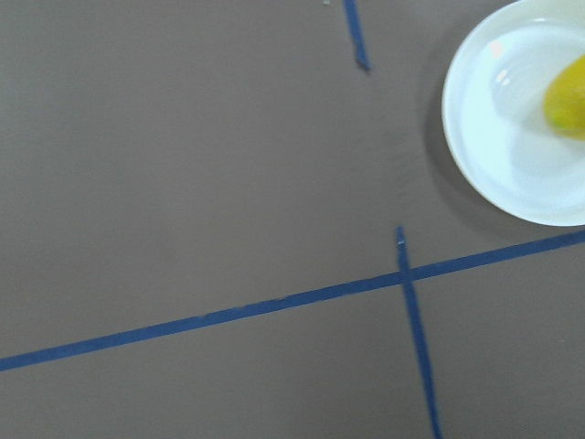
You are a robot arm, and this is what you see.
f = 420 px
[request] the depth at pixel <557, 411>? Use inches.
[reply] 13.3 inches
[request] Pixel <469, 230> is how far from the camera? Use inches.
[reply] 13.8 inches
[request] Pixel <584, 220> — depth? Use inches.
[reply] 13.3 inches
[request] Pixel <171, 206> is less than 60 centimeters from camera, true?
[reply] yes
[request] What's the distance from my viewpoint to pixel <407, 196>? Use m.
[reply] 0.355 meters
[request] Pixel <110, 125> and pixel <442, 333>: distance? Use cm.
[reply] 33.1 centimeters
